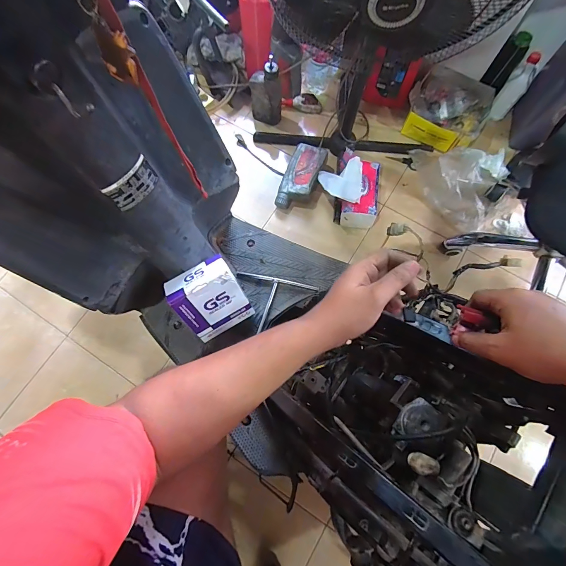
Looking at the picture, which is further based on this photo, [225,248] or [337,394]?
[225,248]

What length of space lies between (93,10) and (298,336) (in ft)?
1.15

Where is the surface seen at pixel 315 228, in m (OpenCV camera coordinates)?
(0.108, -0.181, 1.040)

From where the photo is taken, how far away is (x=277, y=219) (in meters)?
1.04

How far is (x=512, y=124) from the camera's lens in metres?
1.12

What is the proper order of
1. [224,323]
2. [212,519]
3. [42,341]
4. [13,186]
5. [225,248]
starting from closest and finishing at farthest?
1. [212,519]
2. [13,186]
3. [224,323]
4. [225,248]
5. [42,341]

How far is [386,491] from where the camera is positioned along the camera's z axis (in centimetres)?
34.6

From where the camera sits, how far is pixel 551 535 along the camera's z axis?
27.5 centimetres

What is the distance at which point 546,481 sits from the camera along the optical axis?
0.962ft

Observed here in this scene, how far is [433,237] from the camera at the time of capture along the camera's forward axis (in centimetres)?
100.9

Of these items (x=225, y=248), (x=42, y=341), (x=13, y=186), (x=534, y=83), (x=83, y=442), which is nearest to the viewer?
(x=83, y=442)

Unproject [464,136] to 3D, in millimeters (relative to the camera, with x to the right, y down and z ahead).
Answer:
(598, -481, 1028)

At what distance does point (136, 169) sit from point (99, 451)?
1.122 feet

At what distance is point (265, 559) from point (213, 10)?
1.46m

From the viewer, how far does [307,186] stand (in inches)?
39.55

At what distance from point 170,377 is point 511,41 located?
52.87 inches

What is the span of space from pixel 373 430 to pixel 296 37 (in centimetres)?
74.9

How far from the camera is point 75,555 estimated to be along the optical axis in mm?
191

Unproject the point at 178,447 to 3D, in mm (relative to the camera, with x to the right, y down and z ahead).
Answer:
(-103, 163, 309)

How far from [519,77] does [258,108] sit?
869 millimetres

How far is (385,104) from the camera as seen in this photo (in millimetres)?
1128

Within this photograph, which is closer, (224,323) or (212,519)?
(212,519)

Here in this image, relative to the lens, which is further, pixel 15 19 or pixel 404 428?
pixel 404 428
